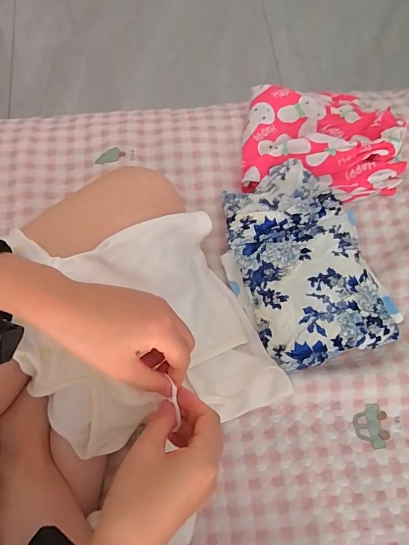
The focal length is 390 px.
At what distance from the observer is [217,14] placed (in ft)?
4.280

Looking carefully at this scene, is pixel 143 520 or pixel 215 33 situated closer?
pixel 143 520

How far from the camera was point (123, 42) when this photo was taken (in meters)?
1.279

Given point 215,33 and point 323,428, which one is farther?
point 215,33

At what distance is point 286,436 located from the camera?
0.424 meters

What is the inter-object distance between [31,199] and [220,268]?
26.7cm

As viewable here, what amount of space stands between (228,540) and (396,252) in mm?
390

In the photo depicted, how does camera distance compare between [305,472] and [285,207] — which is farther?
[285,207]

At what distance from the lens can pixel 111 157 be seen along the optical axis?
0.537 metres

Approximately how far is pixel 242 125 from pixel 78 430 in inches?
17.96

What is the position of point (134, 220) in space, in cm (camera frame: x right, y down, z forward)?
(-7.0, -5.2, 39.1)

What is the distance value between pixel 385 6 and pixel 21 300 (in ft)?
5.841

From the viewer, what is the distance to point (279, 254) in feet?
1.408

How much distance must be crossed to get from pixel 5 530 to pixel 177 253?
29.9cm

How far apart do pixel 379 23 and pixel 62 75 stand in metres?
1.159

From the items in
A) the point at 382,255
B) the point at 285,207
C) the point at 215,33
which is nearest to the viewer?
the point at 285,207

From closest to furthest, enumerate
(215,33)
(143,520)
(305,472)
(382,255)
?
(143,520)
(305,472)
(382,255)
(215,33)

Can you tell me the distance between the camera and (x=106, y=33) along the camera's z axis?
1272 mm

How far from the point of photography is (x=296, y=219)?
0.445 m

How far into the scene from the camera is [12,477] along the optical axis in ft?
1.155

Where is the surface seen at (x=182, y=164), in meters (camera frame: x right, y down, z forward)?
(-0.031, -0.146, 0.539)

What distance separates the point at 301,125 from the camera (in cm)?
56.1

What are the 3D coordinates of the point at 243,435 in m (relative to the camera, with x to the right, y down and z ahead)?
(0.043, 0.181, 0.424)
